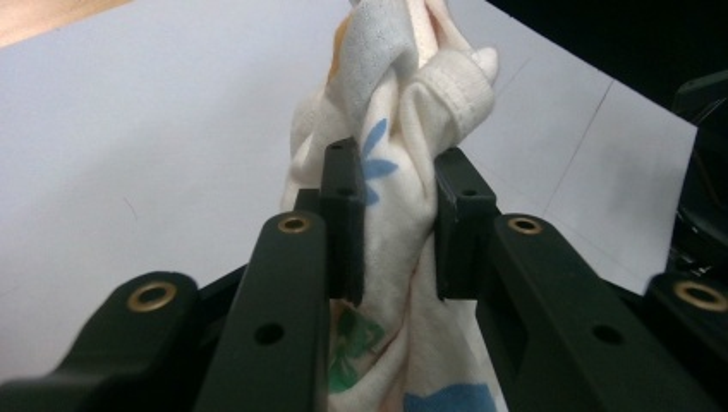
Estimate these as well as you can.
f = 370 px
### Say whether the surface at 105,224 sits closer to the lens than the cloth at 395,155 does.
No

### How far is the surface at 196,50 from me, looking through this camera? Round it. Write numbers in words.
Thirty-one centimetres

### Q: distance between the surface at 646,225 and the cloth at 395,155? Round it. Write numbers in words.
Thirty-five centimetres

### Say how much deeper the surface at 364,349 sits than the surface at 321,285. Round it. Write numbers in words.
Three centimetres

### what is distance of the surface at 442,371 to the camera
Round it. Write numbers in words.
Nine centimetres

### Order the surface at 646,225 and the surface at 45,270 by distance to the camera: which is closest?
The surface at 45,270

